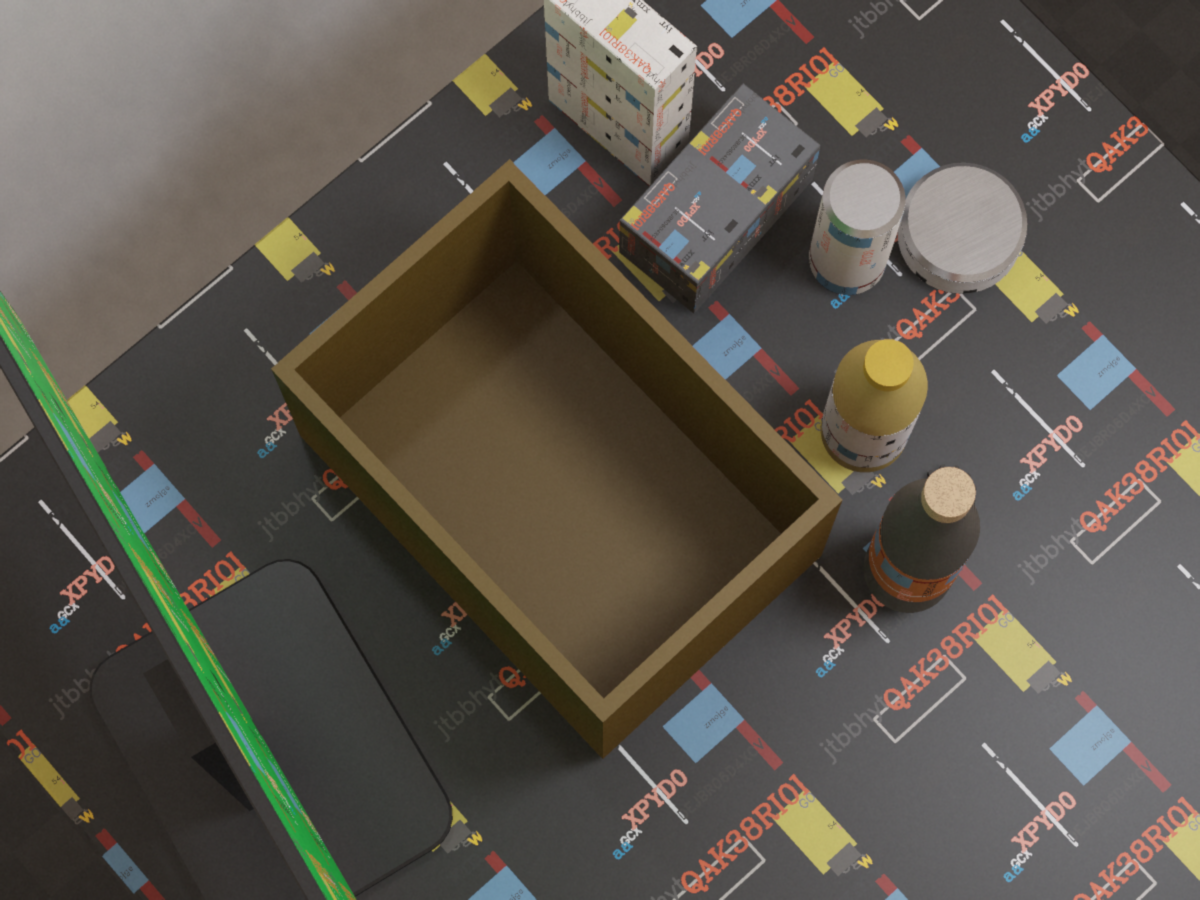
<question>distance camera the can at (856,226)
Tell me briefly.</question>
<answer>180 centimetres from the camera.</answer>
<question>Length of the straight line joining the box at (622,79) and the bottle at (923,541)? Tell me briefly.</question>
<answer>They're about 35 centimetres apart.</answer>
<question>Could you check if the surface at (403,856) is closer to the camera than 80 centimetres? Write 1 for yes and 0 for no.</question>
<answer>0</answer>
